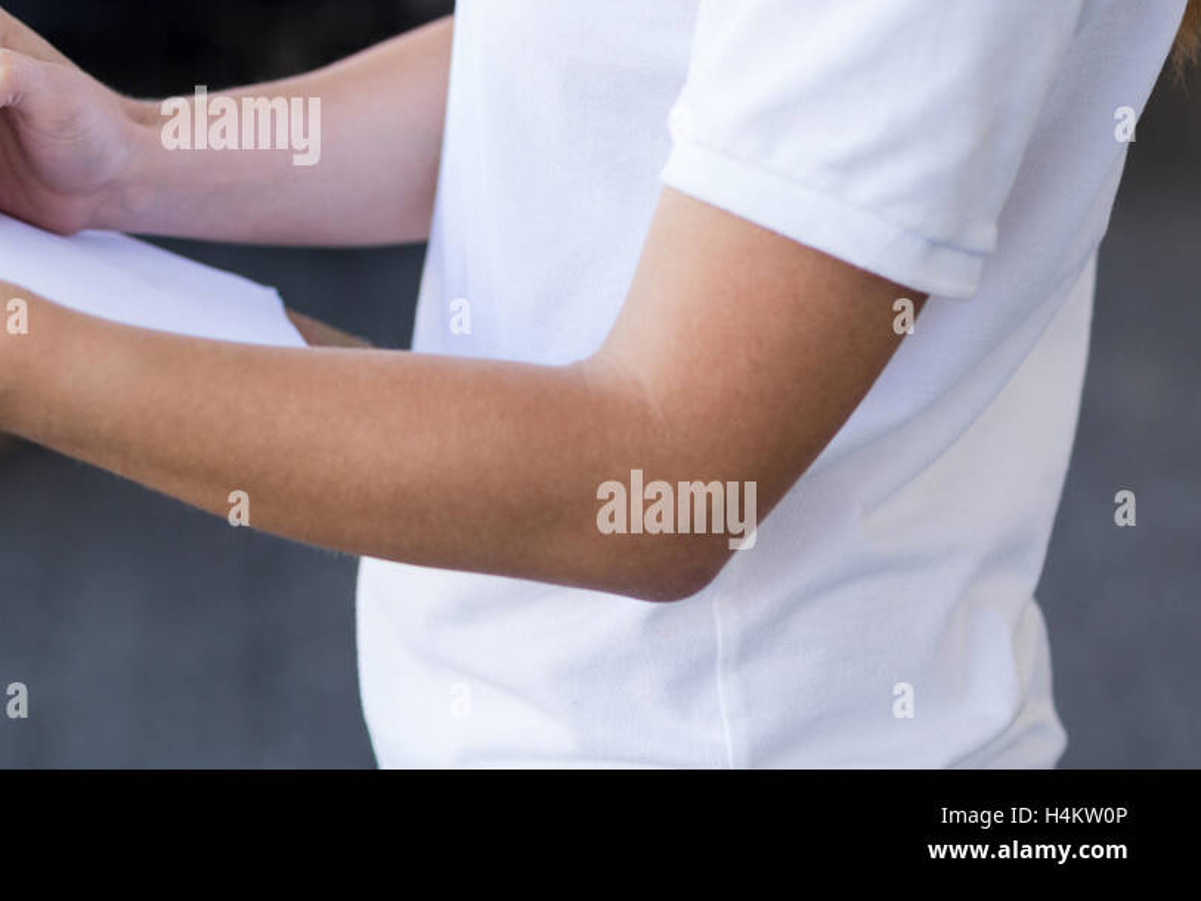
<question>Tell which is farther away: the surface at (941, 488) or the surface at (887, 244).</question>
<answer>surface at (941, 488)</answer>
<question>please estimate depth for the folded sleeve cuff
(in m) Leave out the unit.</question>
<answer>0.998</answer>
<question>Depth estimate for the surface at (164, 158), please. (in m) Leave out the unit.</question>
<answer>1.315</answer>
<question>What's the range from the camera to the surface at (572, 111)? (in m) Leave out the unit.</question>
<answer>1.112</answer>
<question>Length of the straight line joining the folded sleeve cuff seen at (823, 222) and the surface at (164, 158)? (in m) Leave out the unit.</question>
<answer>0.380</answer>
